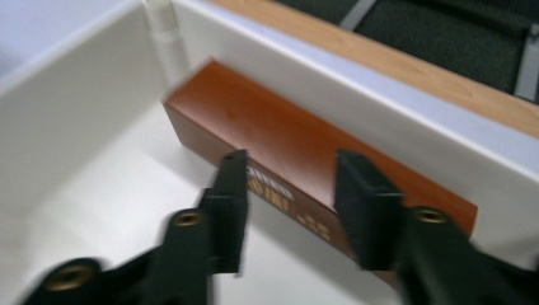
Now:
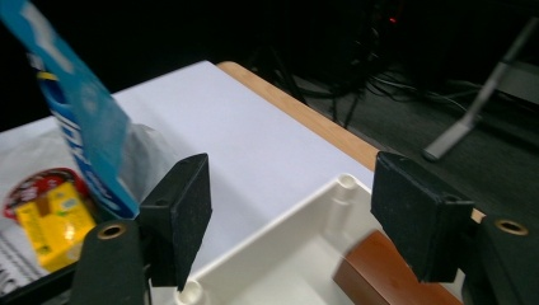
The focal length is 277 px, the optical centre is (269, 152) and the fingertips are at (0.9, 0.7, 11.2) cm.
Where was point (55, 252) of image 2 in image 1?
out of view
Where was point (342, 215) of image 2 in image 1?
[177, 59]
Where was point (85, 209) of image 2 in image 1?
out of view
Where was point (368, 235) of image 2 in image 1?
[199, 68]
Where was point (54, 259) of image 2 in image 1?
out of view
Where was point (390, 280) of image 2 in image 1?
[226, 110]
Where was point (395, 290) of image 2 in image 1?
[232, 122]
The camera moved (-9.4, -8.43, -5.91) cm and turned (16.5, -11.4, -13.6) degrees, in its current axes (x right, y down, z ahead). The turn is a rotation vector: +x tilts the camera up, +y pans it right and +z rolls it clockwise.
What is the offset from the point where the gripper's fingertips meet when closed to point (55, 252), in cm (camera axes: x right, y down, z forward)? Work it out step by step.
Match in image 1: out of view, so can't triangulate
Depth ≈ 19.4 cm
Right of the camera = (x - centre x) × depth / focal length = (55 - 269) × 19.4 / 277 = -15.0 cm
Down from the camera = (y - centre y) × depth / focal length = (252 - 152) × 19.4 / 277 = 7.0 cm
Offset = (right, down, depth) - fingertips = (-15.0, 7.0, 19.4) - (0.9, 0.7, 11.2) = (-15.9, 6.3, 8.2) cm
Between the fingers? no
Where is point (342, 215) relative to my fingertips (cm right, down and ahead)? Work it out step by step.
Match in image 1: (177, 59)
Lens distortion: small
With the camera's turn undone = (177, 59) rotated by (-16.5, 11.4, 13.6) degrees = (251, 133)
Parallax in x = 251 - 342 = -91 px
Pixels from centre = 251 - 269 = -18 px
Depth = (focal length × move right - pixels from centre × move ahead) / parallax = (277 × (-9.4) - (-18) × (-5.91)) / (-91) = (-2603.8 - 106.38) / (-91) = -2710.18 / (-91) = 29.8 cm
Right of the camera = (x - centre x) × depth / focal length = (342 - 269) × 29.8 / 277 = 7.9 cm
Down from the camera = (y - centre y) × depth / focal length = (215 - 152) × 29.8 / 277 = 6.8 cm
Offset = (right, down, depth) - fingertips = (7.9, 6.8, 29.8) - (0.9, 0.7, 11.2) = (7.0, 6.1, 18.6) cm
Between the fingers? no
